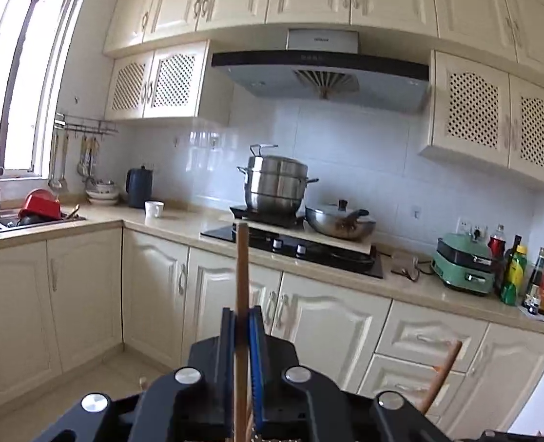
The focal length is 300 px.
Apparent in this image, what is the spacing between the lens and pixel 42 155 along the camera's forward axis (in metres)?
1.324

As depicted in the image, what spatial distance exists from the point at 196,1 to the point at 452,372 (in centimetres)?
203.2

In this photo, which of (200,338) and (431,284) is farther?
(200,338)

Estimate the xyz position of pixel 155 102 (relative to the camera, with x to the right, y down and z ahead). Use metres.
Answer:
(-0.631, -0.679, 1.500)

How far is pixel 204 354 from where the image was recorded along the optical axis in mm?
86

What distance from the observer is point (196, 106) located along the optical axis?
1.405 meters

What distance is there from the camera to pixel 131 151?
1.929 metres

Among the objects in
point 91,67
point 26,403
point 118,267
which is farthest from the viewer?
point 91,67

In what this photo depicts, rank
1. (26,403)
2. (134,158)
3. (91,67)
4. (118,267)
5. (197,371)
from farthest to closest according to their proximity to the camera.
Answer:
1. (134,158)
2. (91,67)
3. (118,267)
4. (26,403)
5. (197,371)

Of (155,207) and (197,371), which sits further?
(155,207)

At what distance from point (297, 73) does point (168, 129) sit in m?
1.047

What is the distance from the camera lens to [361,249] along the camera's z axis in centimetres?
108.1

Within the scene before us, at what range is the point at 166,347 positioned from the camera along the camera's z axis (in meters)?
1.304

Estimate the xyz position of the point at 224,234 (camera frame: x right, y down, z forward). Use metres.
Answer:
(-0.208, 0.057, 1.304)

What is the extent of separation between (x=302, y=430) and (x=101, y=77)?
207.6 centimetres

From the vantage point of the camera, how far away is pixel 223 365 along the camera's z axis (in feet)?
0.263

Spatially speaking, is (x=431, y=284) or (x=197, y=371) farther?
(x=431, y=284)

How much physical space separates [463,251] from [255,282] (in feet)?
2.662

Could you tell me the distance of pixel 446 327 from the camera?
87.5cm

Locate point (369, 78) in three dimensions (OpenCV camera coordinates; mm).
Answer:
(390, -557, 1038)

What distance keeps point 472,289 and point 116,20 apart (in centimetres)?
238.7

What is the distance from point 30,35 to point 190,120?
115.8cm

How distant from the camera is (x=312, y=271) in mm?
1022
